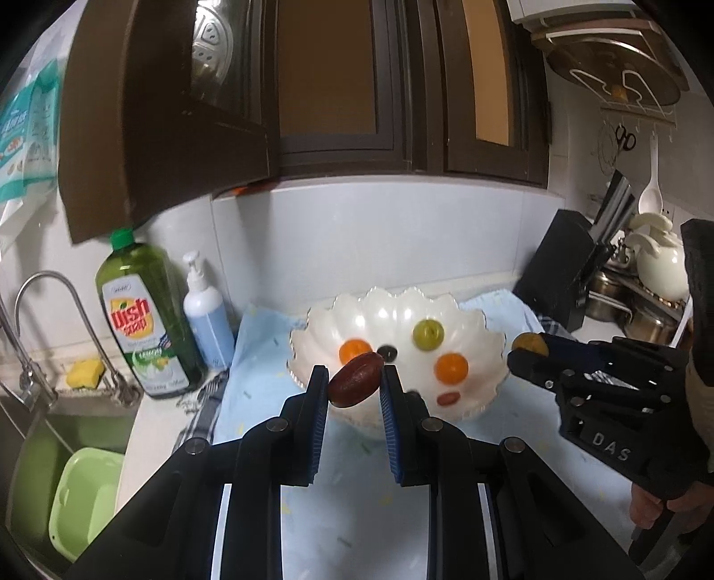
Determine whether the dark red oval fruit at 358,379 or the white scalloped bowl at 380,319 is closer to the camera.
The dark red oval fruit.
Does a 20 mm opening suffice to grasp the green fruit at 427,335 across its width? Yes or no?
No.
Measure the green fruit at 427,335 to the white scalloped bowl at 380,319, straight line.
91 mm.
